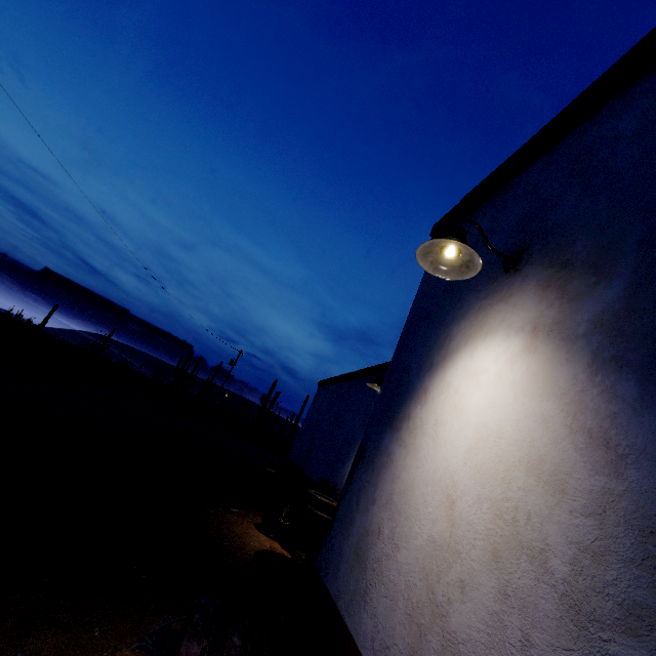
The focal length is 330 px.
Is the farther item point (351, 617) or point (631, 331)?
point (351, 617)

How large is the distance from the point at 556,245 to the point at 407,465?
1874 millimetres

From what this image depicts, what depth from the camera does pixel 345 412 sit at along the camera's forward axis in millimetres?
9586

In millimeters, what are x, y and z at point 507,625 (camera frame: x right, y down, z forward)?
(732, 1211, 1334)

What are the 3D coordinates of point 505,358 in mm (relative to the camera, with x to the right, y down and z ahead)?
(1135, 193, 2094)

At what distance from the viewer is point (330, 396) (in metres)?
12.1

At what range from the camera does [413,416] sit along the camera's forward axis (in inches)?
110

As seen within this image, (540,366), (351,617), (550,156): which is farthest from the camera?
(550,156)

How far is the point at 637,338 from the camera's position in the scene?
141 cm

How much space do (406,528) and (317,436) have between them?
931 centimetres

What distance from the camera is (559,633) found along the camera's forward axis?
117 cm

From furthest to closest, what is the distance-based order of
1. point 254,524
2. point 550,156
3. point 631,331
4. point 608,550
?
1. point 254,524
2. point 550,156
3. point 631,331
4. point 608,550

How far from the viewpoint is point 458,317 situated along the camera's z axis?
9.49ft

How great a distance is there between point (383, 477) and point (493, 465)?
46.7 inches

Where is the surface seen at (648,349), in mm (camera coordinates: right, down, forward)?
(1316, 86, 1348)

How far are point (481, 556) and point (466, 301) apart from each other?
193cm

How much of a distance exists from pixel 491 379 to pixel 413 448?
84 centimetres

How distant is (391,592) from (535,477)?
122 cm

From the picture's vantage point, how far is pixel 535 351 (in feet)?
6.22

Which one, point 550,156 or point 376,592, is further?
point 550,156

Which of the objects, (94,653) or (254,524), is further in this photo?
(254,524)

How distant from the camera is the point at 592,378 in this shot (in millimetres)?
1503

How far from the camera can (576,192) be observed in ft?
7.34
